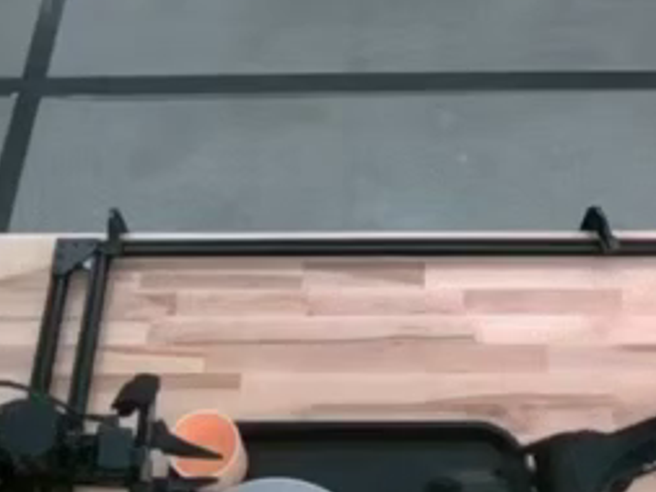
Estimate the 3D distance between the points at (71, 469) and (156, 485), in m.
0.09
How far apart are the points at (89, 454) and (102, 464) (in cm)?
6.4
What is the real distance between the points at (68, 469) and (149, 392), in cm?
11.4
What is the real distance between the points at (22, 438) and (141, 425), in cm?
14.1
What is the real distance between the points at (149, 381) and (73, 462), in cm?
11.3
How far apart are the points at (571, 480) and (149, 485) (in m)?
0.44
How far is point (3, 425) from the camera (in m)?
0.79
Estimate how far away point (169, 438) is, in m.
0.89
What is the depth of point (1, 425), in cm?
79.3
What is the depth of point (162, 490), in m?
0.88
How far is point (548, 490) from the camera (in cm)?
75.0
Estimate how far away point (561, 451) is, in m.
0.75
